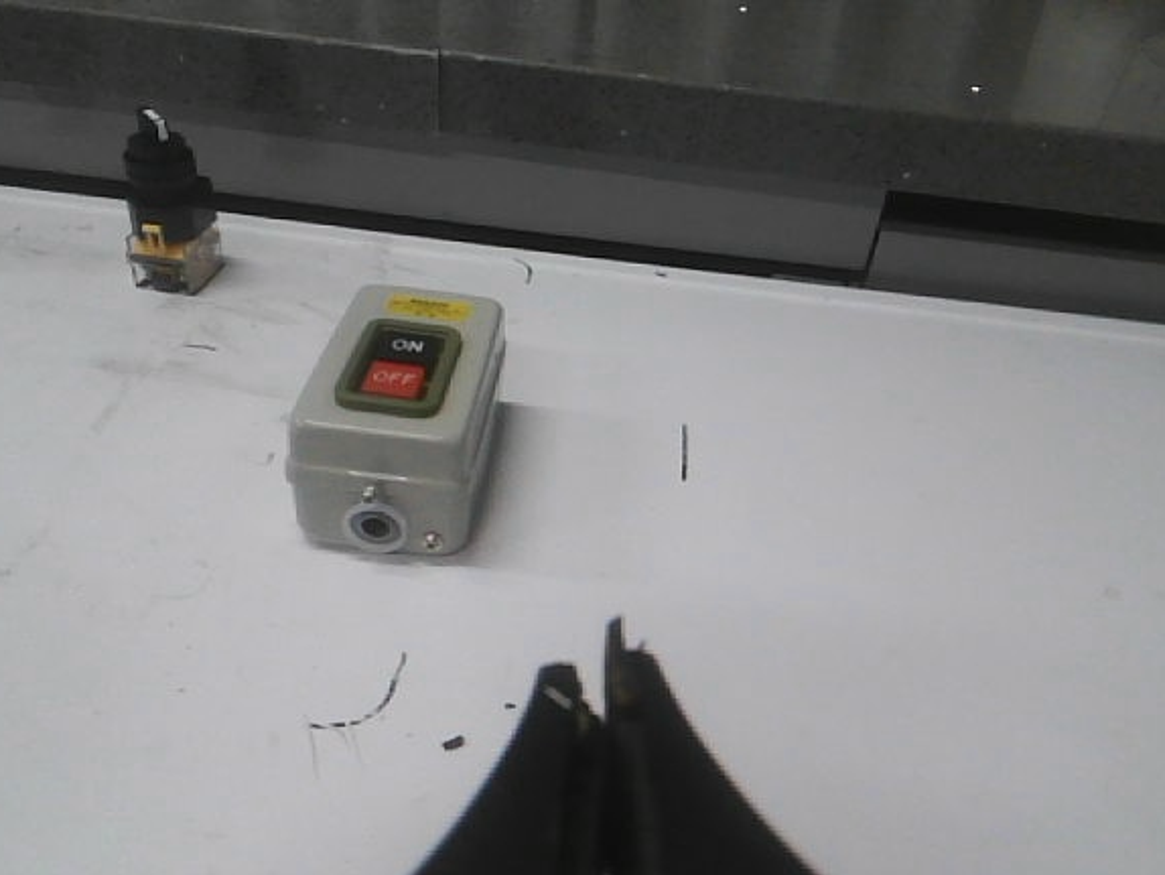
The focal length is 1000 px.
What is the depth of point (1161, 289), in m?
0.521
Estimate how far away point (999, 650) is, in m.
0.326
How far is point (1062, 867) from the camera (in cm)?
26.5
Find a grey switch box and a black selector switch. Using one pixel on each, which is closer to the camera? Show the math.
Grey switch box: at (396, 417), depth ≈ 31.4 cm
Black selector switch: at (169, 199), depth ≈ 43.6 cm
Depths: 31.4 < 43.6
Closer to the camera: grey switch box
